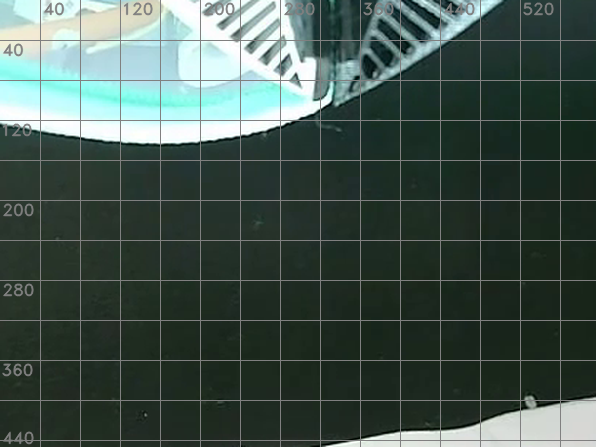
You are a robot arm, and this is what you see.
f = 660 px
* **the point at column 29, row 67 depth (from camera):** 17 cm
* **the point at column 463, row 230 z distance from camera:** 28 cm
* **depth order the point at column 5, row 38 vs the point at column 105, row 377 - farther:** the point at column 105, row 377
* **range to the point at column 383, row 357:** 29 cm
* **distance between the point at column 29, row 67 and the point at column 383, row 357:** 19 cm
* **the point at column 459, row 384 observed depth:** 29 cm
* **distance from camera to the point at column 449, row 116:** 27 cm
